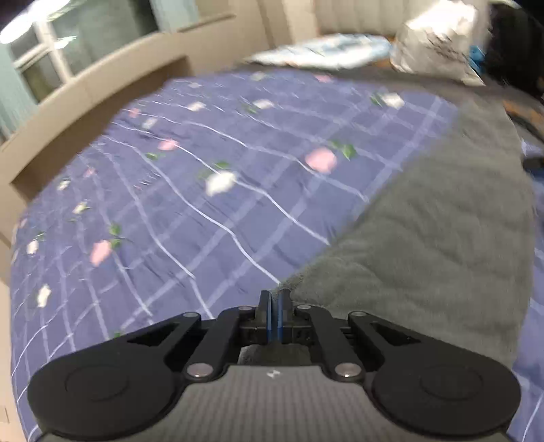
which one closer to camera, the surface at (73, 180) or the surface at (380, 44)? surface at (73, 180)
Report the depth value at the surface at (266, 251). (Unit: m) 0.257
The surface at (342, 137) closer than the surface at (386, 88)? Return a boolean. True
